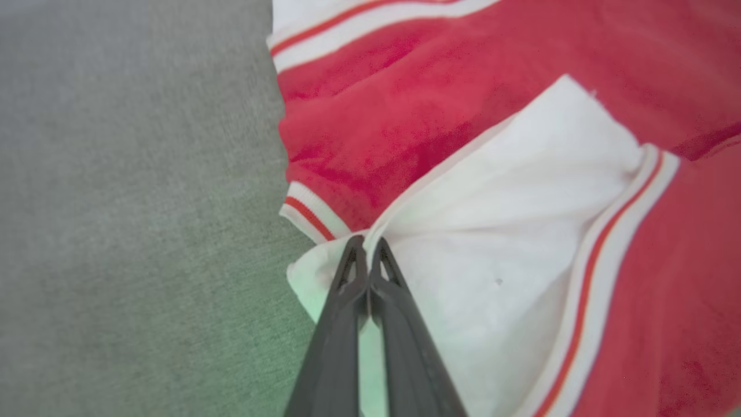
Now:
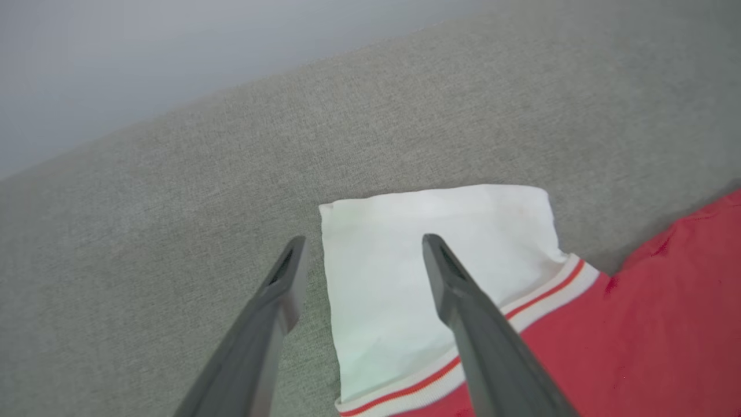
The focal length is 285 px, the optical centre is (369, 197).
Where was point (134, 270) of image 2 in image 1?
[114, 144]
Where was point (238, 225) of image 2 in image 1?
[246, 89]
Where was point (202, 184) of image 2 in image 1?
[200, 45]
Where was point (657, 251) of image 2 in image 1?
out of view
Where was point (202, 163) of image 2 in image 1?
[201, 22]
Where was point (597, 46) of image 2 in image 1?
out of view
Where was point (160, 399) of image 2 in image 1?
[145, 297]
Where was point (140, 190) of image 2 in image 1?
[124, 55]
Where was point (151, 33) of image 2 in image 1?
out of view
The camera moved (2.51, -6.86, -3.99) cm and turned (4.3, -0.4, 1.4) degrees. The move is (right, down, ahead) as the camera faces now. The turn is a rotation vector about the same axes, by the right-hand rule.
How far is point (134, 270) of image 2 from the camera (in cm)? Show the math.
Same point in image 1: (114, 144)
Lens distortion: too large to triangulate
Depth by eye ≈ 20.2 cm
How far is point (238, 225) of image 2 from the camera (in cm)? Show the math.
Same point in image 1: (246, 89)
Lens distortion: small
Corrected for the turn = (246, 89) rotated by (-4.3, 0.4, -1.4) degrees = (249, 116)
Disparity in y = 116 - 225 = -109 px
Pixels from centre = 116 - 197 = -81 px
Depth = (focal length * move down - pixels from centre * move ahead) / disparity = (285 * (-6.86) - (-81) * (-3.99)) / (-109) = (-1955.1 - 323.19) / (-109) = -2278.29 / (-109) = 20.9 cm
